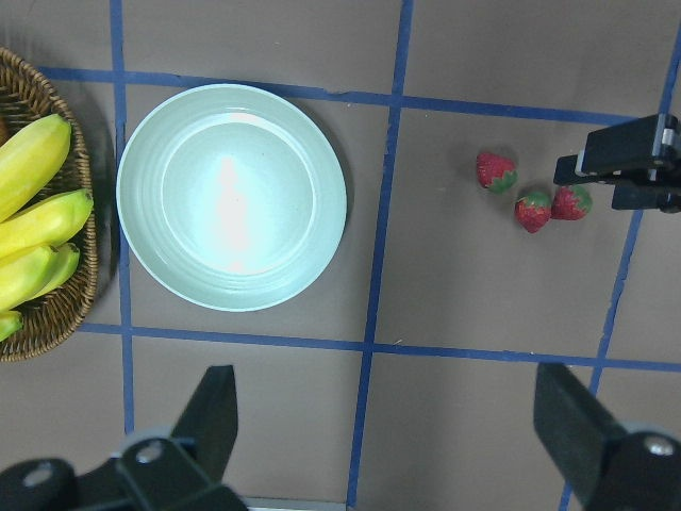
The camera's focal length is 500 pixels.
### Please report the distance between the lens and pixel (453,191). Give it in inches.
18.0 inches

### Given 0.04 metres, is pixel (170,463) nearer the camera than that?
no

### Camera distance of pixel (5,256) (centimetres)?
39.8 centimetres

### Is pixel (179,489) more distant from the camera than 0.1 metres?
no

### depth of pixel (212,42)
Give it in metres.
0.418 metres

